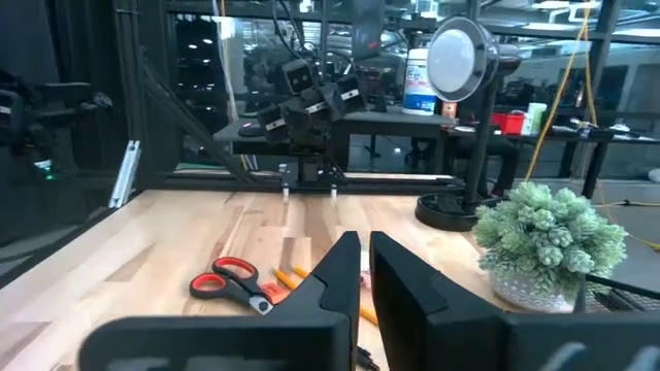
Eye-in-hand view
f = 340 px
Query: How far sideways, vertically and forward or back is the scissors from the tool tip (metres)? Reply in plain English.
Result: Head 0.148 m to the left, 0.191 m down and 0.236 m forward.
